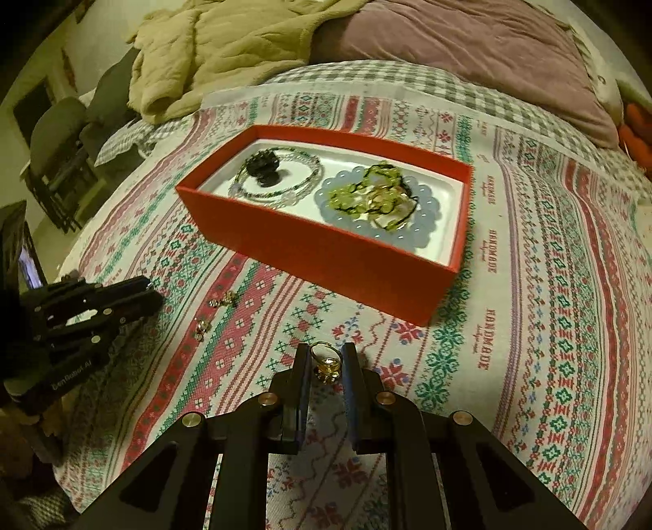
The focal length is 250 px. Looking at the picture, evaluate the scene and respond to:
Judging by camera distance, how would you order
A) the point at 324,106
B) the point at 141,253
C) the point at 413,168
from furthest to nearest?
1. the point at 324,106
2. the point at 141,253
3. the point at 413,168

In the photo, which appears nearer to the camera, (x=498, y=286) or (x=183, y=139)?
(x=498, y=286)

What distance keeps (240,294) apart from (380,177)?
11.4cm

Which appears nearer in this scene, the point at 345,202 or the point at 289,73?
the point at 345,202

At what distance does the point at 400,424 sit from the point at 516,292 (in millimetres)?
131

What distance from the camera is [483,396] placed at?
0.107 meters

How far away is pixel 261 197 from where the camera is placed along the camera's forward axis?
149mm

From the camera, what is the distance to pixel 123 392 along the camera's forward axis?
0.124m

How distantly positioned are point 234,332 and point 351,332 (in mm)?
72

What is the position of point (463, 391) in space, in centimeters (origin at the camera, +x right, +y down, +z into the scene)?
(7.2, 5.6, 11.1)

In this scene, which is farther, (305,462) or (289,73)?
(289,73)

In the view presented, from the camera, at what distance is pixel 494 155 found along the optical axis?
0.224m

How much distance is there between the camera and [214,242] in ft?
0.607

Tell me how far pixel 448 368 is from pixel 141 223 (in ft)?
1.027

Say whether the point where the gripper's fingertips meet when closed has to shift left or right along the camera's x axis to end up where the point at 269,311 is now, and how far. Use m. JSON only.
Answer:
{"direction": "left", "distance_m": 0.036}

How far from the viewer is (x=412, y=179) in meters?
0.139

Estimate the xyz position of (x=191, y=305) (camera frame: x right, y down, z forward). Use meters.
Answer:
(-0.096, 0.013, 0.159)

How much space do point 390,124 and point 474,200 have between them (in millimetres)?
161

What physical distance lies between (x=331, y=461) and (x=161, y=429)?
107mm

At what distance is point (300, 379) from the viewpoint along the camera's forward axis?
0.089 meters

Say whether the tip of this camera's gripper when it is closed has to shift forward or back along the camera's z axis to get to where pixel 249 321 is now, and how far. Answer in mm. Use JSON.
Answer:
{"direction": "forward", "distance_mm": 21}

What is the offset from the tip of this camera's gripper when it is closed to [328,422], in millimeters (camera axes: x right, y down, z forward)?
(-1, 33, -13)

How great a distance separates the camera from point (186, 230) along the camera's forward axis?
0.630ft

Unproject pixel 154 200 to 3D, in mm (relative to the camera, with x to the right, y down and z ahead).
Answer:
(-206, -103, 235)

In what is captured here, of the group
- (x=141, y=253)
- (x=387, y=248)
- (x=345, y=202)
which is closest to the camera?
(x=387, y=248)

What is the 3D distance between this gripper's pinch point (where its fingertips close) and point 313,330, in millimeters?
19

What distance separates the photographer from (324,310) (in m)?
0.147
